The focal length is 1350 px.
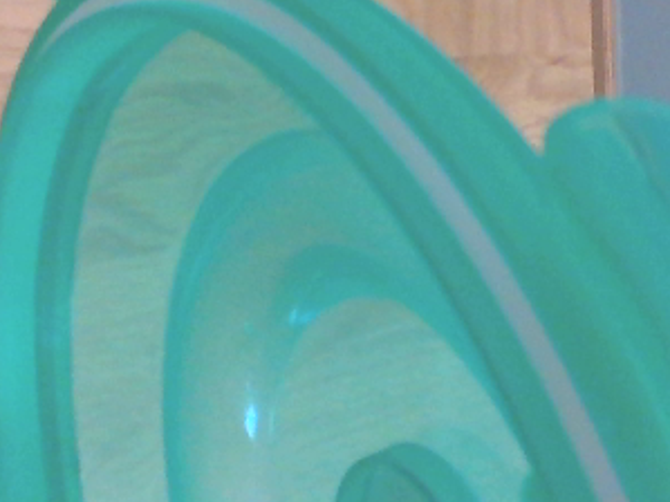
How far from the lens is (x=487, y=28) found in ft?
1.989

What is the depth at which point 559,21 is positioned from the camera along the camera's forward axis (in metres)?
0.665

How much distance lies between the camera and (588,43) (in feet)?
2.272

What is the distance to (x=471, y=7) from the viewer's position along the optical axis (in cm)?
59.3

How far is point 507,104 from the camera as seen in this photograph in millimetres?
627
